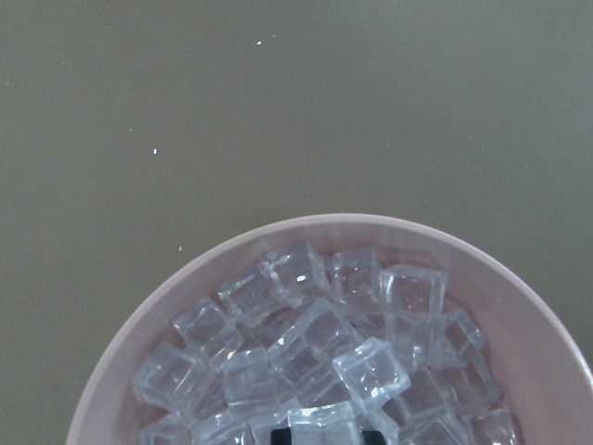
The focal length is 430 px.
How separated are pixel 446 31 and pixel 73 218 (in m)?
0.258

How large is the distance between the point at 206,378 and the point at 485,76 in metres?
0.246

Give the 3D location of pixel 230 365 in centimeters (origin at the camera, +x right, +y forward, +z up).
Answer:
(-2.9, 18.6, -6.1)

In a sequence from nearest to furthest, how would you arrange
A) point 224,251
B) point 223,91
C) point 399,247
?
point 224,251 → point 399,247 → point 223,91

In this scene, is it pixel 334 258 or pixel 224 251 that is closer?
pixel 224 251

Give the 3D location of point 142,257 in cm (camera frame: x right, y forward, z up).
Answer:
(-8.9, 24.7, -1.8)

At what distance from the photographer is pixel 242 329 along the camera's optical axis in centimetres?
19.0

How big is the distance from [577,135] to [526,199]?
0.187ft

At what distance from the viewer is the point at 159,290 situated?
15.2cm

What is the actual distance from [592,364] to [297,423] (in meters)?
0.193

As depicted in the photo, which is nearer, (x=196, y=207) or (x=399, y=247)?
(x=399, y=247)

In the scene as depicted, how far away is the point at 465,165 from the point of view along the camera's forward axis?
269 mm

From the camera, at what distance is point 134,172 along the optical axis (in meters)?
0.254

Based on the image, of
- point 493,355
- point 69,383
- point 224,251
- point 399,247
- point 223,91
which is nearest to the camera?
point 224,251

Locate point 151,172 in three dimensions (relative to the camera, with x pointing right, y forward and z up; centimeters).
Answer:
(-8.6, 25.4, 3.1)

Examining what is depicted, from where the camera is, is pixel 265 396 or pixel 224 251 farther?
pixel 265 396

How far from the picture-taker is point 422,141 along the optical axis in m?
0.269

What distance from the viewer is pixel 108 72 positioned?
26.0 cm

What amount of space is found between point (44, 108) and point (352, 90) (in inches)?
7.32

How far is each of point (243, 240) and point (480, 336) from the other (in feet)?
0.405

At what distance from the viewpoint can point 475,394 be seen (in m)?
0.202

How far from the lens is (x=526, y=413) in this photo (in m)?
0.195

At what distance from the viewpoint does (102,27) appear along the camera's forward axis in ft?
0.865
